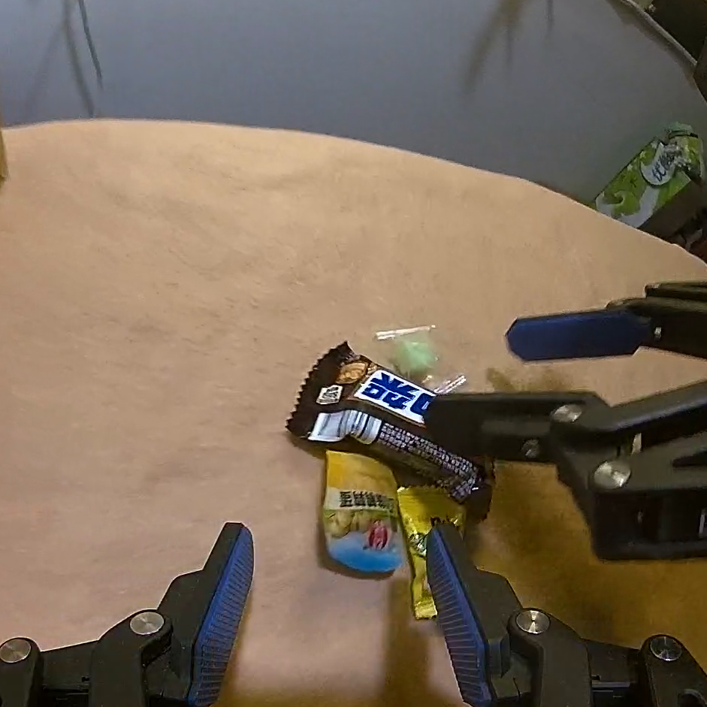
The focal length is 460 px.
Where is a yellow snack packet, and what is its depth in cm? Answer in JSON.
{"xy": [359, 518], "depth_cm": 14.3}
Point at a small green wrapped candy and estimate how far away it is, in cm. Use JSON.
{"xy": [412, 356], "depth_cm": 19.0}
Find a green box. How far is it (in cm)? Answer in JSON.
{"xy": [656, 172], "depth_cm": 62.7}
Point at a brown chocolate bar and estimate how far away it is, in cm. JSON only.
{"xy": [385, 427], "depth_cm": 15.6}
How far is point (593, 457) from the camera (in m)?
0.090
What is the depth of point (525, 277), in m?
0.245
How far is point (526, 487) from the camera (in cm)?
19.1
